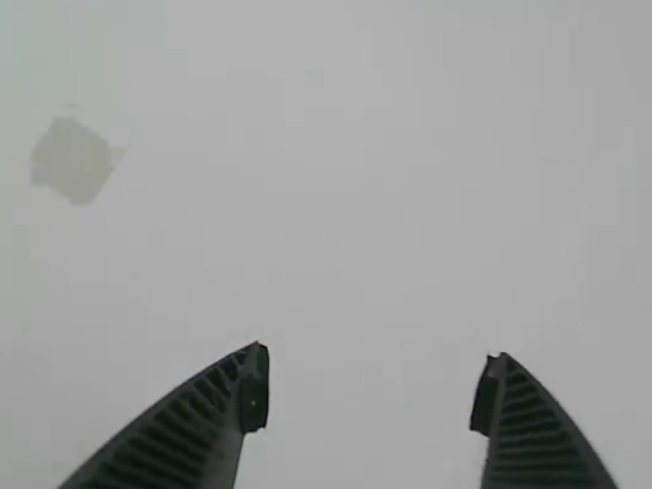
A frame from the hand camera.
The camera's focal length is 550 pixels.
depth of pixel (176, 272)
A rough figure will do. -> ~49cm.
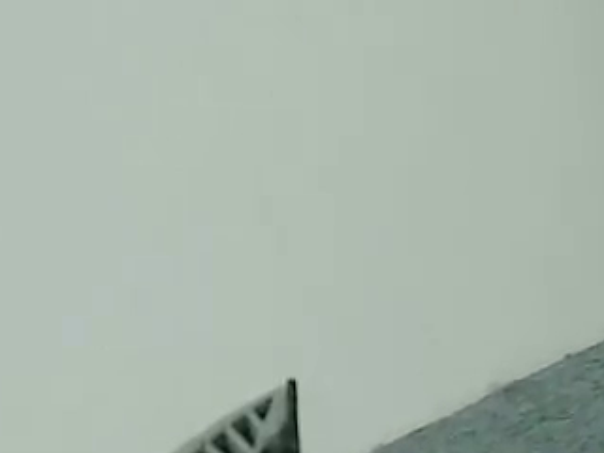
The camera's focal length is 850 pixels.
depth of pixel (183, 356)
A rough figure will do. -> ~47cm.
